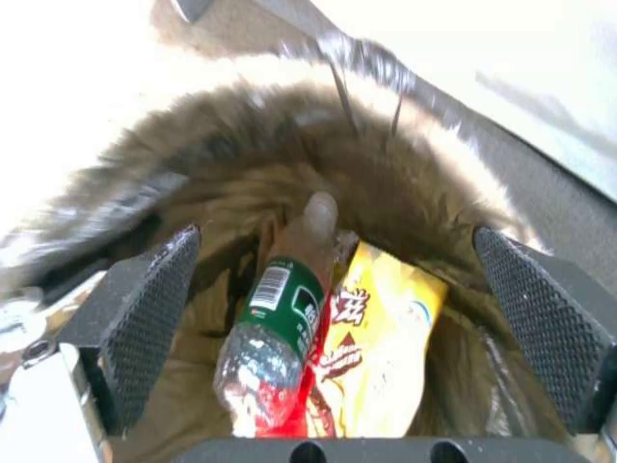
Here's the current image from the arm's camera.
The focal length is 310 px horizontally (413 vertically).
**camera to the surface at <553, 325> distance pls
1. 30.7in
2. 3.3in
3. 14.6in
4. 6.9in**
2

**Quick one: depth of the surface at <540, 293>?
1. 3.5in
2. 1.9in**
1

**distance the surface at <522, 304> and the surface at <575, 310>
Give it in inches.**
0.7in

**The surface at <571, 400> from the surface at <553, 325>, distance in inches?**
0.6in

